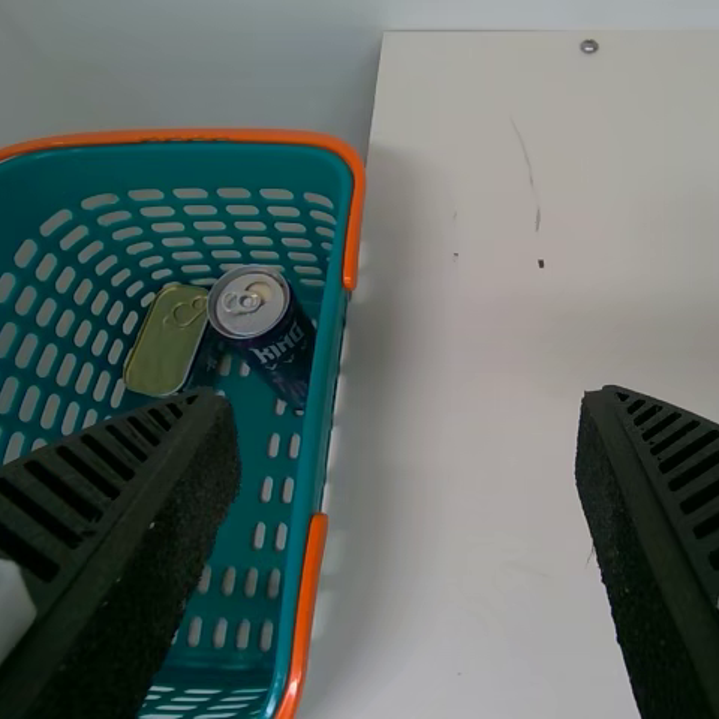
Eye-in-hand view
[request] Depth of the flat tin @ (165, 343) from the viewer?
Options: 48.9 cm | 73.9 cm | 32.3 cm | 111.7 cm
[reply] 48.9 cm
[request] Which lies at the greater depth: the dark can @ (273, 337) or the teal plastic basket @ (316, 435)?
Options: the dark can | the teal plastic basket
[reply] the dark can
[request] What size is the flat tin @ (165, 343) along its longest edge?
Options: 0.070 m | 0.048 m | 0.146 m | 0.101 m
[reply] 0.101 m
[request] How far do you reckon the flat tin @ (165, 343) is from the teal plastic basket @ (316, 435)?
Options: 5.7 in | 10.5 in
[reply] 10.5 in
